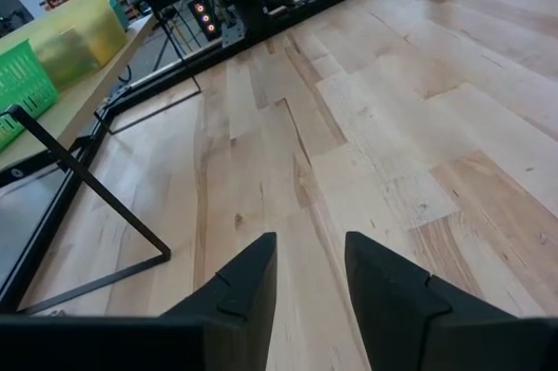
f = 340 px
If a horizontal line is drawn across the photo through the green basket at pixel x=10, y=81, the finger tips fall below it.
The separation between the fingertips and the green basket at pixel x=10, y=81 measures 12 in.
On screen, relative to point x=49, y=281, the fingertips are higher.
